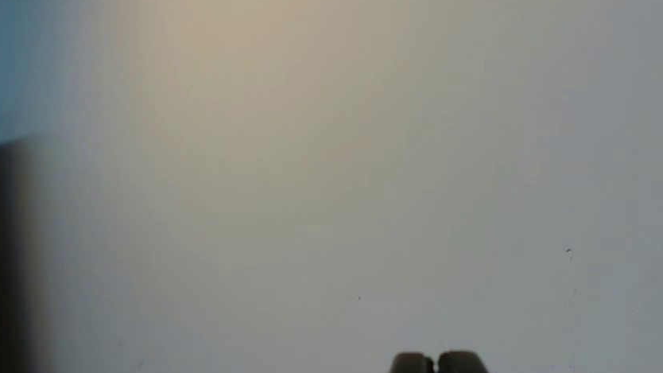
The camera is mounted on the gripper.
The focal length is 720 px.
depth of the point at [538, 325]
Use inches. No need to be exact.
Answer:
That's 28in.
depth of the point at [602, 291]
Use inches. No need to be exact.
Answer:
That's 26in.
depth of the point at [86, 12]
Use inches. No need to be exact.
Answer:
That's 45in.
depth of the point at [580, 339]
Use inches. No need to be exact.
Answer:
That's 26in.
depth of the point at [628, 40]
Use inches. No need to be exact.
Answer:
That's 25in.
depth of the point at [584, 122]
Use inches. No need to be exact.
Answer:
That's 26in.
